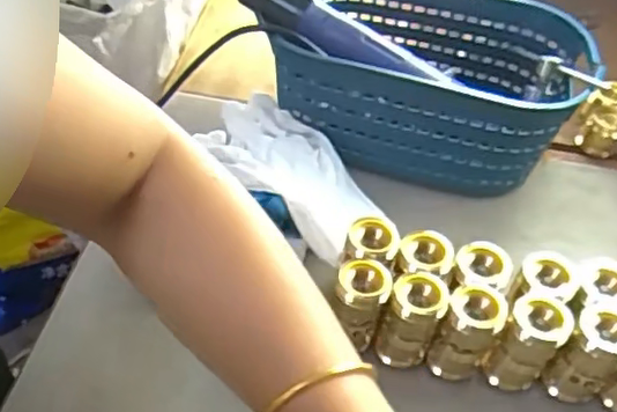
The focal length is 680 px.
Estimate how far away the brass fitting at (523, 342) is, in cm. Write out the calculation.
Edge pixels: (551, 297), (506, 391)
True span ~ 6.2 cm
Span in the image = sqrt((551 - 506)**2 + (391 - 297)**2) = 104 px
Depth = focal length * true span / span in the image = 680 * 6.2 / 104 = 40.5 cm
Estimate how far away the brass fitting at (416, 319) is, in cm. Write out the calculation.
Edge pixels: (427, 272), (393, 368)
True span ~ 6.2 cm
Span in the image = sqrt((427 - 393)**2 + (368 - 272)**2) = 102 px
Depth = focal length * true span / span in the image = 680 * 6.2 / 102 = 41.3 cm
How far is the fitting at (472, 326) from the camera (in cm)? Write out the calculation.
Edge pixels: (487, 285), (449, 380)
True span ~ 6.1 cm
Span in the image = sqrt((487 - 449)**2 + (380 - 285)**2) = 102 px
Depth = focal length * true span / span in the image = 680 * 6.1 / 102 = 40.7 cm
